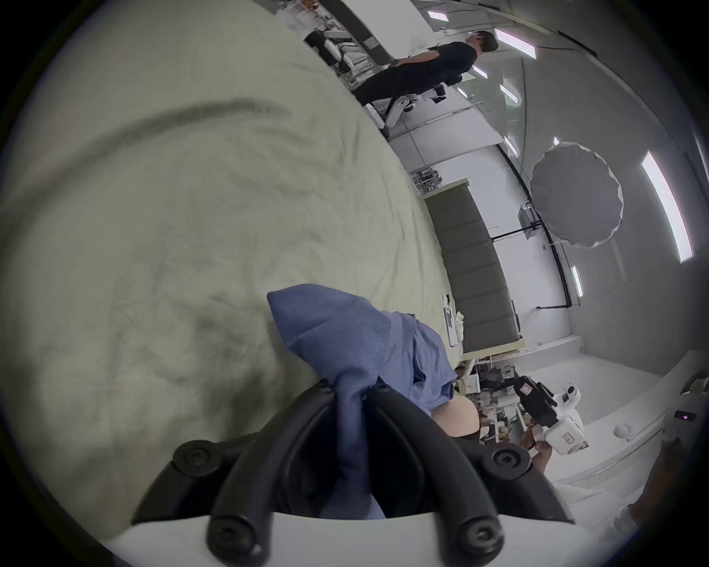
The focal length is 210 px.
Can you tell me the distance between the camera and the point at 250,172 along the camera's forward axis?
0.146 metres

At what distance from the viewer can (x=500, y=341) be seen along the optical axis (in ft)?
3.280

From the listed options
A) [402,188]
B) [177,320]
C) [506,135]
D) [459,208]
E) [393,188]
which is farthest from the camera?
[506,135]

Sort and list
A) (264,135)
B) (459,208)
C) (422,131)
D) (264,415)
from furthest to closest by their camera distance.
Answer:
(422,131)
(459,208)
(264,135)
(264,415)

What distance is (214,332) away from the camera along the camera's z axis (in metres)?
0.099

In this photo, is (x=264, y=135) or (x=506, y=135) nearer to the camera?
(x=264, y=135)

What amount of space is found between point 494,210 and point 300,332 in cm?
825.1

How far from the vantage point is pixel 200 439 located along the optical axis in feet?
0.229

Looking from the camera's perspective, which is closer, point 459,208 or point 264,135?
point 264,135

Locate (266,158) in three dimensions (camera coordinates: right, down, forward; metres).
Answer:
(-0.084, -0.120, 0.166)

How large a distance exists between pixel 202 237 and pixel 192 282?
0.029 m

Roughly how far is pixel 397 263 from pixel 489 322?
0.988 meters

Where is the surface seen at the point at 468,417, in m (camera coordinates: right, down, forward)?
(0.252, 0.295, 0.357)

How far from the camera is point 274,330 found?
13.6 centimetres

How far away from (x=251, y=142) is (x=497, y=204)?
8296 millimetres

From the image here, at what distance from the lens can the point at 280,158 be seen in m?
0.183

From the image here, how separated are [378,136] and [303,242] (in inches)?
33.70

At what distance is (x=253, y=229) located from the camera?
0.462ft

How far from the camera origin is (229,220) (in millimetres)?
124

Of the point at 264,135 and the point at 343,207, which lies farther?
the point at 343,207

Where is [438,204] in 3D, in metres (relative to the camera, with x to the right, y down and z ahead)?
(0.606, -0.580, 1.380)

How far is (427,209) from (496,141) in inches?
86.28

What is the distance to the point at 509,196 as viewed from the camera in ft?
18.751
